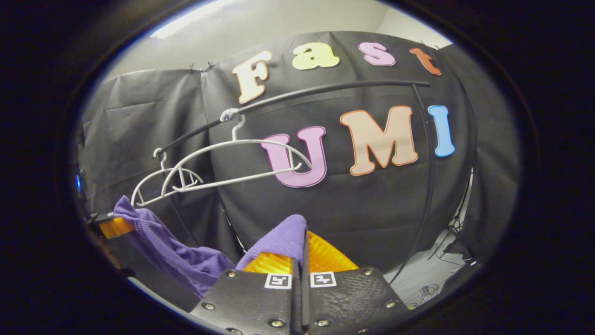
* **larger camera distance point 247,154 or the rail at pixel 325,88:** point 247,154
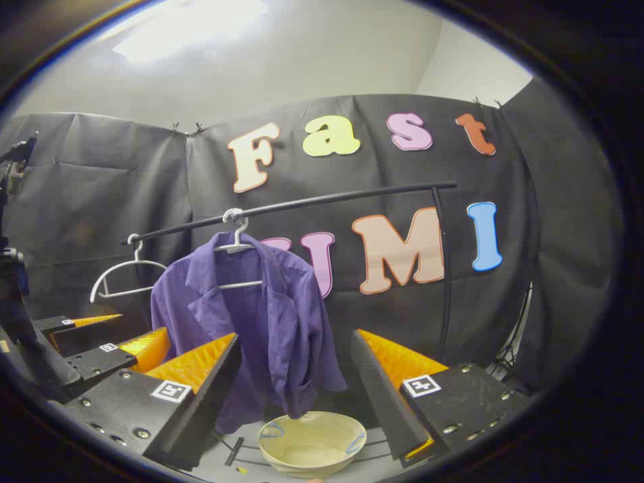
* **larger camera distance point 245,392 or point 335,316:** point 335,316
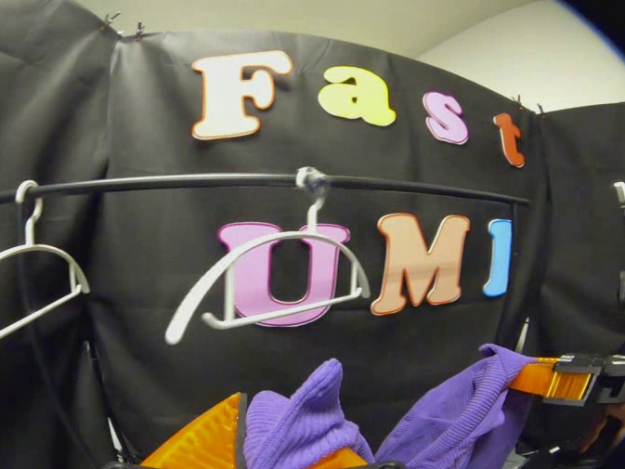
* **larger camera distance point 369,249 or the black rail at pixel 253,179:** point 369,249
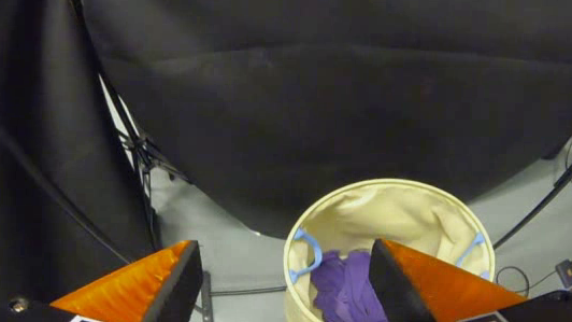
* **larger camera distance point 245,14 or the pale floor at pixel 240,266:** pale floor at pixel 240,266
